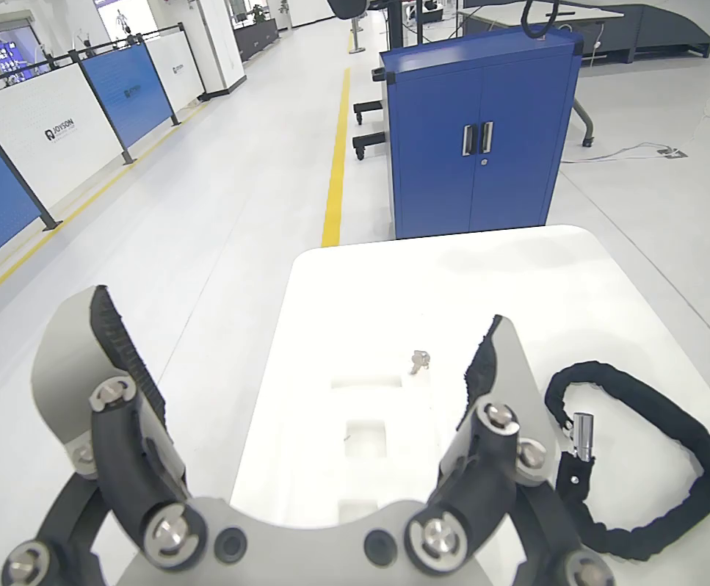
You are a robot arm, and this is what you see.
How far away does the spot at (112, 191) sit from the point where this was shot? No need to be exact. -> 122 inches
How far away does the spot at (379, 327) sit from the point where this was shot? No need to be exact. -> 24 inches
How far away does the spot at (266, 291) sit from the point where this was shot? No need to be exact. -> 64 inches
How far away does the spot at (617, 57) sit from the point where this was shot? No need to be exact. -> 137 inches
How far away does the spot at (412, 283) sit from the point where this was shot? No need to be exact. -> 27 inches
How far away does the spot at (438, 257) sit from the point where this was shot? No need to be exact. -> 29 inches
